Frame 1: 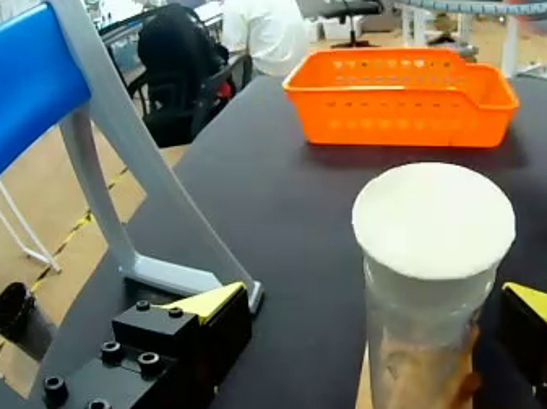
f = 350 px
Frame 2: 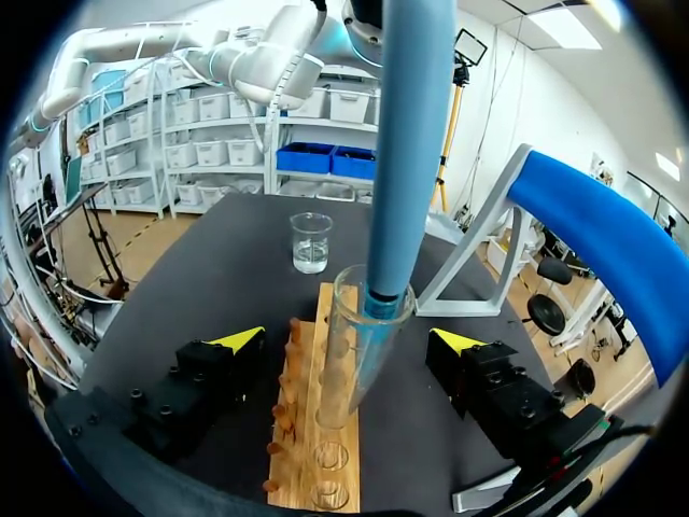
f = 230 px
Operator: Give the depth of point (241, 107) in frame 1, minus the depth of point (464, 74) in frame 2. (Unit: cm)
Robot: -57.6
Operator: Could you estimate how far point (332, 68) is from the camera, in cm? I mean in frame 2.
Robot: 121.4
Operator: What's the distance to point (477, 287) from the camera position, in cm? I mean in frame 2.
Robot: 39.4
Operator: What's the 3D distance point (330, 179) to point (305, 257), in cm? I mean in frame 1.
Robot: 11.4
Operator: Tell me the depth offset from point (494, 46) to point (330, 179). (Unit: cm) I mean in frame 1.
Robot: -220.1
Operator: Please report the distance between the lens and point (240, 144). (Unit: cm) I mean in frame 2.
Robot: 156.3
